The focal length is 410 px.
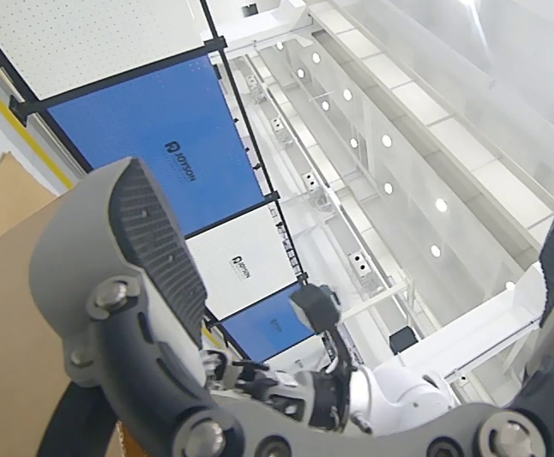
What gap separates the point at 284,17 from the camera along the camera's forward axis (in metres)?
9.886

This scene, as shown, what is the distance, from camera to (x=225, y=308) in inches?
183.82

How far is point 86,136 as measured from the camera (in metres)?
2.699

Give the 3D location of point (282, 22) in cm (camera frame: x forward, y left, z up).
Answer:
(984.0, -7.4, 515.5)

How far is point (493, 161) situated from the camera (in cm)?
723.4

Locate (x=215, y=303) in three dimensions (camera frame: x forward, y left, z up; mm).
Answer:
(4551, 609, -764)

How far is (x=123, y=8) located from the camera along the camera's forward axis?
2.174m

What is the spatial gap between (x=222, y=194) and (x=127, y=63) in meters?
1.288

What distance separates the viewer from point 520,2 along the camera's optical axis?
5.524m

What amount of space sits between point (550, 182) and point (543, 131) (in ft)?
3.356

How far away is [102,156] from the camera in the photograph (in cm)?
283.4

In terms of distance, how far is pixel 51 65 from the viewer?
2.313 meters

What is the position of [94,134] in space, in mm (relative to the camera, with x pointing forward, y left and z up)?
(2697, 1119, 589)

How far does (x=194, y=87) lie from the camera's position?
2.638 meters
